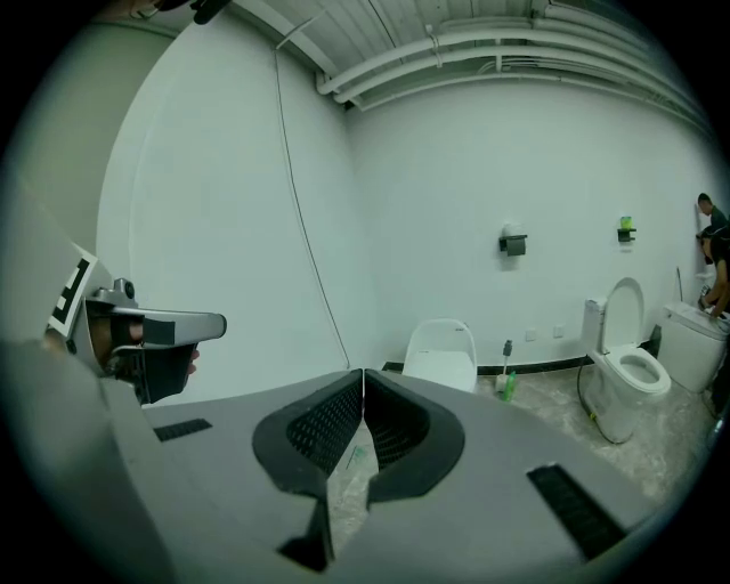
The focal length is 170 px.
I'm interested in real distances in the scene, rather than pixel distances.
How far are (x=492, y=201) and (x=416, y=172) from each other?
61.3cm

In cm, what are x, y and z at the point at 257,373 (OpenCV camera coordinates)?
(-41.9, 33.0, 56.5)

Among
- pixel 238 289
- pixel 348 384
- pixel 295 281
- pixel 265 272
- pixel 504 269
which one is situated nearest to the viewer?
pixel 348 384

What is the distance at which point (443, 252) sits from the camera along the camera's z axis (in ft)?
4.050

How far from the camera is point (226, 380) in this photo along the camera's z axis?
18.00 inches

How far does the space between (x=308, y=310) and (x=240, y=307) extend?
345 millimetres

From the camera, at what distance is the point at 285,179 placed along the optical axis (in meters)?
0.759

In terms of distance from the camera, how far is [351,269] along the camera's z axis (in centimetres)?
124.2

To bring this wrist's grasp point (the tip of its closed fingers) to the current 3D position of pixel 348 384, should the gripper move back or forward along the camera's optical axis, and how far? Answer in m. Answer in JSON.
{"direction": "back", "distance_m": 0.019}

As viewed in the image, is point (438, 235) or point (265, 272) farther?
point (438, 235)

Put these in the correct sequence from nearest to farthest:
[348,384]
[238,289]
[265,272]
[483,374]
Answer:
1. [348,384]
2. [238,289]
3. [265,272]
4. [483,374]

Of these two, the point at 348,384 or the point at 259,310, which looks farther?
the point at 259,310

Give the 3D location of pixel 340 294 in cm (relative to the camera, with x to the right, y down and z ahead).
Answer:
(-16.1, 4.1, 109.2)

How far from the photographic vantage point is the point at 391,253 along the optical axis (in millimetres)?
1405

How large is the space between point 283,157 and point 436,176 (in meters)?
1.071

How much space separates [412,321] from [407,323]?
47 millimetres

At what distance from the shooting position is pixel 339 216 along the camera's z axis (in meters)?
1.154

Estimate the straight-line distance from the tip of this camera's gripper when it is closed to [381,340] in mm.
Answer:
1547

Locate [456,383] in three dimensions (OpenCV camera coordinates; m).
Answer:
(0.442, 0.464, 0.721)

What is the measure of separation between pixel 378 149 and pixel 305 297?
4.572ft

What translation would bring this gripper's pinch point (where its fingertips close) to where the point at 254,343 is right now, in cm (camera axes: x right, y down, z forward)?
(-41.8, 16.0, 47.4)

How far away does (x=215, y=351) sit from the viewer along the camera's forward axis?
444mm

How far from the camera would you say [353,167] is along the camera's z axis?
1.391 m

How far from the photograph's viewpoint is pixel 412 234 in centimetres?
130.6

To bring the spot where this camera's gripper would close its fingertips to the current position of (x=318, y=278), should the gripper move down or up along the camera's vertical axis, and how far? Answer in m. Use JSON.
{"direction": "up", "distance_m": 0.105}

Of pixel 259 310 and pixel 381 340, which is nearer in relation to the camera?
pixel 259 310

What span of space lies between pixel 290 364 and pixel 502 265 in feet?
4.829
